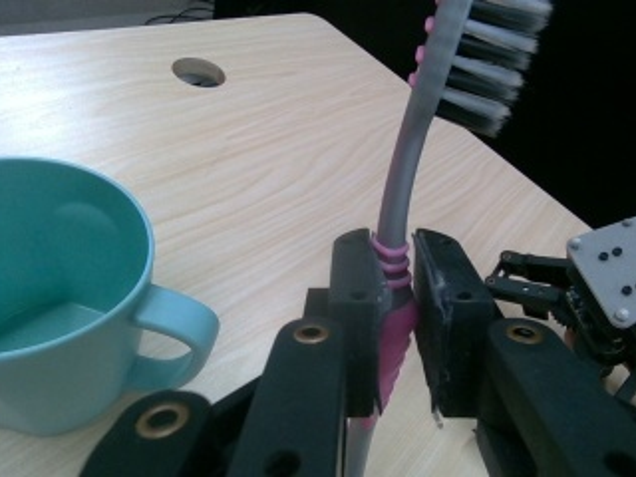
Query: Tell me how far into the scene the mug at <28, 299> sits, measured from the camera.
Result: It's 22.5 cm away.
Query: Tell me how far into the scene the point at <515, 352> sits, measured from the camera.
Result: It's 6.5 cm away.
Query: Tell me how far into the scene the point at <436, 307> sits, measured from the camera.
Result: It's 8.0 cm away.
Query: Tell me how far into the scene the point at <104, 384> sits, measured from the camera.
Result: It's 18.8 cm away.
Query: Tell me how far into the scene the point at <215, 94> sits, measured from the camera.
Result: It's 41.1 cm away.
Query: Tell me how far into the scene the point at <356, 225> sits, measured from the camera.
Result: It's 35.6 cm away.
